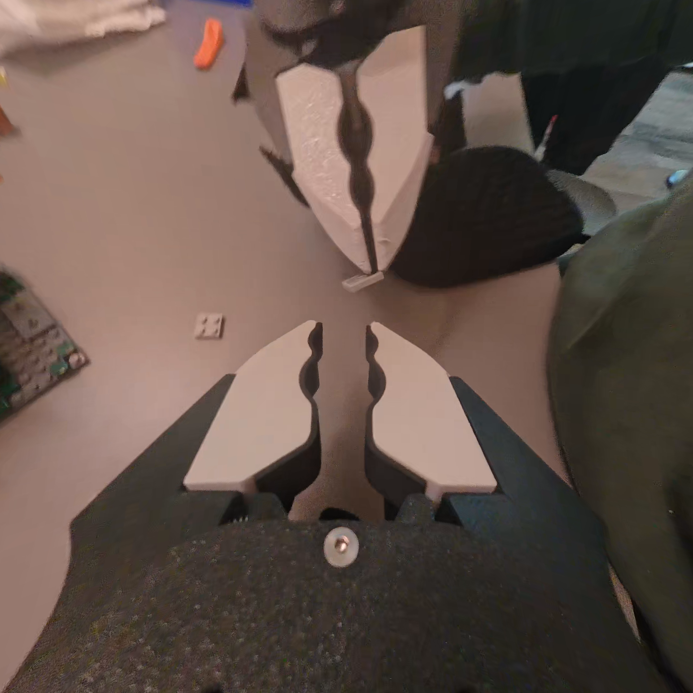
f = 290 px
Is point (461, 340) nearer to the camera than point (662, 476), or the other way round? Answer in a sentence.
Of point (662, 476) and point (461, 340), the camera is closer to point (662, 476).

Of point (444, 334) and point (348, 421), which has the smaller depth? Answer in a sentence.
In the comparison between point (444, 334) and point (348, 421), the closer to the camera is point (348, 421).

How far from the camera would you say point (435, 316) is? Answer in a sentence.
In camera coordinates, point (435, 316) has a depth of 214 mm.

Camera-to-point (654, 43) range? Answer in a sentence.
The camera sees point (654, 43) at a depth of 211 mm.

